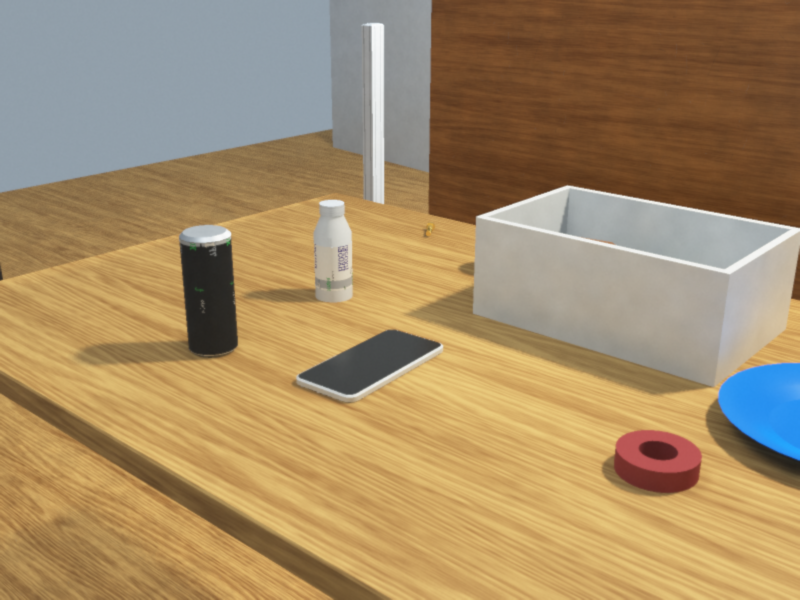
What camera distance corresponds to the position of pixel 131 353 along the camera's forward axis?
98.7cm

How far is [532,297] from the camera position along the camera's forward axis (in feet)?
3.39

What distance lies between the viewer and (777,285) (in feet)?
3.26

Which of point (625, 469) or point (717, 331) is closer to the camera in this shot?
point (625, 469)

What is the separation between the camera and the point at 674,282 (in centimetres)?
91.2

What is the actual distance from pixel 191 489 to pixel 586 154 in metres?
1.07

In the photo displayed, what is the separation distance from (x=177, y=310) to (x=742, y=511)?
0.68 metres

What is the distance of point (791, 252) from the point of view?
1003 millimetres

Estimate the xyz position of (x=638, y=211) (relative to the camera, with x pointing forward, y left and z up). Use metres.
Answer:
(1.130, -0.294, 0.109)

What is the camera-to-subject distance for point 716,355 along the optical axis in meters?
0.90

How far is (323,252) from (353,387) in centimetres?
26.4

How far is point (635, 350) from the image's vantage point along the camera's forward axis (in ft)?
3.16

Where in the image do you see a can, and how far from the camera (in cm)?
[209,290], 94.6 cm

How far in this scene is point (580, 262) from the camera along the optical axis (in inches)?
38.53

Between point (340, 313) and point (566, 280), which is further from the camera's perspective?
point (340, 313)

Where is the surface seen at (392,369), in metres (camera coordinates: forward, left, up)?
(0.932, 0.008, -0.071)

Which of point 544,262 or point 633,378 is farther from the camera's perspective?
point 544,262

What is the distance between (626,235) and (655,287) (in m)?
0.23
